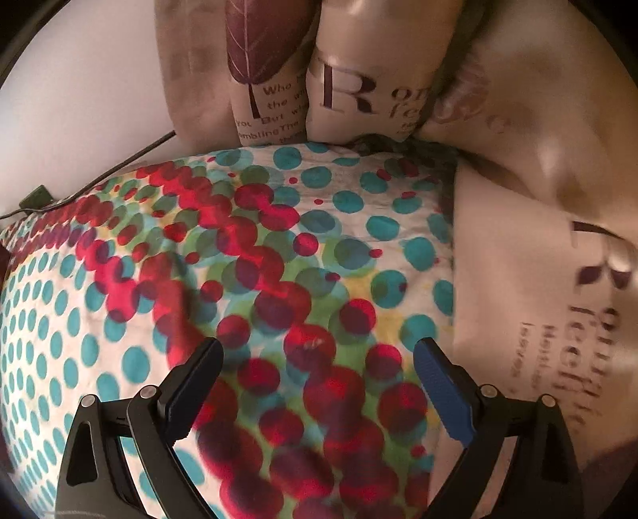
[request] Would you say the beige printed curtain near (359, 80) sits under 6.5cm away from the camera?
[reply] no
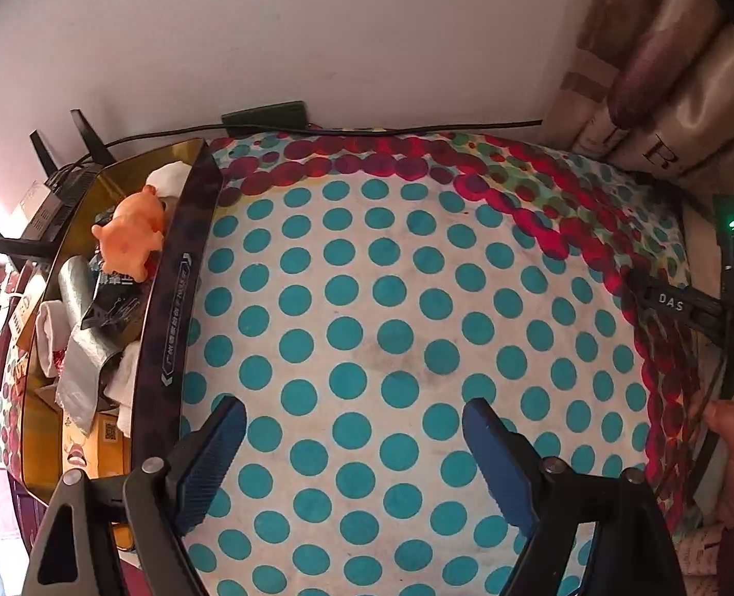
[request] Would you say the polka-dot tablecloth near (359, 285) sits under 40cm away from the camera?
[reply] yes
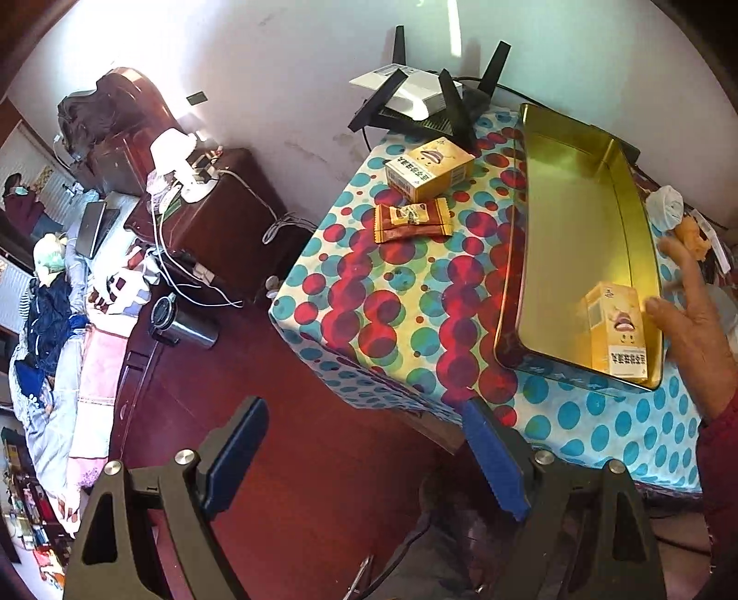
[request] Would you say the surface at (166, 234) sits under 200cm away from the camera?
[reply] yes
